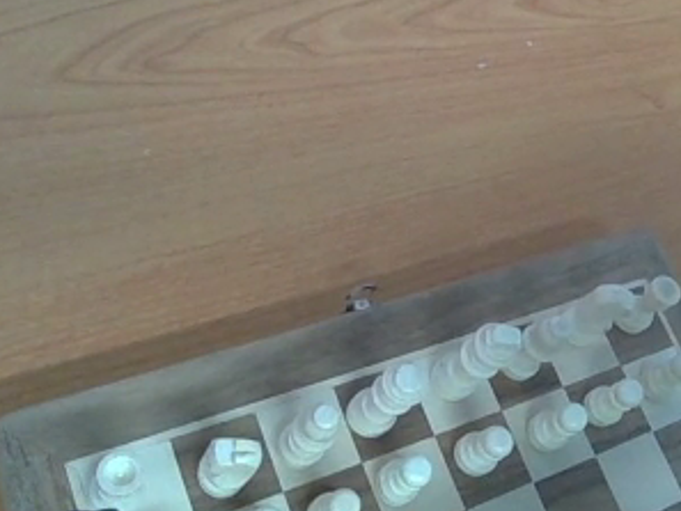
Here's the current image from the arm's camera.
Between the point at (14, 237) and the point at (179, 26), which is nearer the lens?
the point at (14, 237)
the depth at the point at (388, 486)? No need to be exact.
0.32 m
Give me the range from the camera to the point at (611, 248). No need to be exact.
0.40 m
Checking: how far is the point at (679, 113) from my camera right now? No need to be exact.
0.48 m
